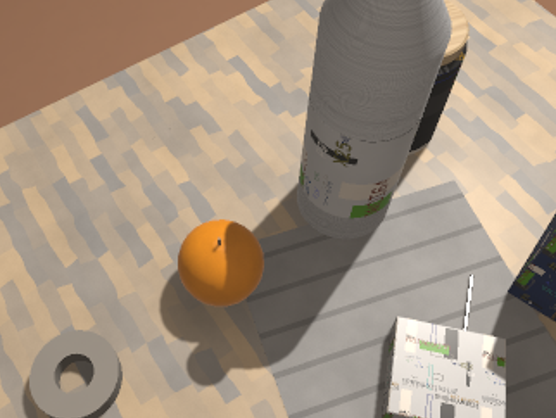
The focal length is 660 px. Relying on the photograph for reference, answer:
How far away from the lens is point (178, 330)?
56.8 cm

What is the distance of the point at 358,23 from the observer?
40.9cm

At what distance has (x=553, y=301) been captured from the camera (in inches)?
22.34

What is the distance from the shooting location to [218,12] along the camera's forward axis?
1860mm

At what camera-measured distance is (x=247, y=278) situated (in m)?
0.538

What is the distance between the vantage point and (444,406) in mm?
519

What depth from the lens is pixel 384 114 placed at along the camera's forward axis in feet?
1.503

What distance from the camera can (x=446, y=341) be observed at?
0.545 metres

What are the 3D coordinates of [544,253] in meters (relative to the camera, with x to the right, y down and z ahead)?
(0.207, 0.033, 0.529)

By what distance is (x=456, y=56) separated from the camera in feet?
1.834
